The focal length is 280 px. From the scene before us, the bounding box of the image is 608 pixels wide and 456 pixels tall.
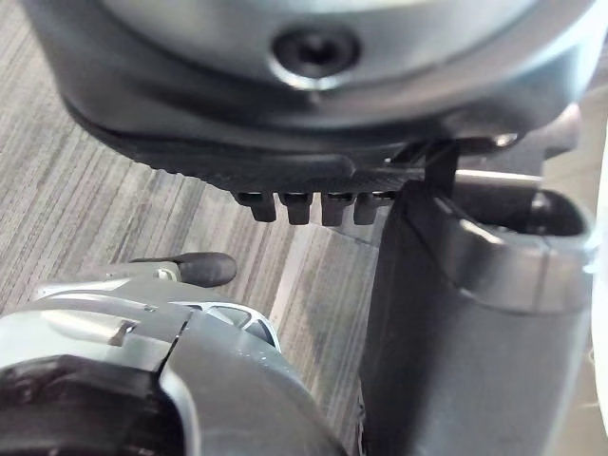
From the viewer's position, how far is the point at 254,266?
62.6cm

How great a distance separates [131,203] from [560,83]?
0.651 m

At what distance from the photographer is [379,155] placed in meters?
0.060

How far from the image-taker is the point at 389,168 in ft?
0.223

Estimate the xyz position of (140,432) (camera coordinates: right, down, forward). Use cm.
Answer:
(-4.5, 4.8, 7.2)

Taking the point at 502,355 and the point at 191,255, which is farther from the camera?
the point at 191,255

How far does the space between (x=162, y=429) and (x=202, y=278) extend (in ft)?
1.597

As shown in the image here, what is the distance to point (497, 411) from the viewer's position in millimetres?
53

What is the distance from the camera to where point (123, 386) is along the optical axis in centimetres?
7.8

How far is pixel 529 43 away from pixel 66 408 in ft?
0.407

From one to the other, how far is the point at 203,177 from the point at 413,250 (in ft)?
0.199

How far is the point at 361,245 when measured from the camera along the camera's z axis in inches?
27.71

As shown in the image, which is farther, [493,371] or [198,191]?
[198,191]

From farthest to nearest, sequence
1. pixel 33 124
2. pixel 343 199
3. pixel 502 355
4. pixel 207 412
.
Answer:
pixel 33 124
pixel 343 199
pixel 207 412
pixel 502 355

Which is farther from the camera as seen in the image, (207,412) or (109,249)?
(109,249)

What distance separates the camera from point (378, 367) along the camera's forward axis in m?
0.066

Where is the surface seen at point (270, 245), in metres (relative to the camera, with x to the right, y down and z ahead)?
(-0.103, 0.004, 0.635)

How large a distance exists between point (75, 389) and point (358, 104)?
100mm

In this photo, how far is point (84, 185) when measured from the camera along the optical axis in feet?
1.742

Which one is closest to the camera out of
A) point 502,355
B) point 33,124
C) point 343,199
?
point 502,355

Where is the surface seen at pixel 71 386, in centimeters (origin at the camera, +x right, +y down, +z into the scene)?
(-6.7, 3.9, 7.6)

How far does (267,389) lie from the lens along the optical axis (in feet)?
0.298

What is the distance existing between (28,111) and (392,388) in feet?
2.460
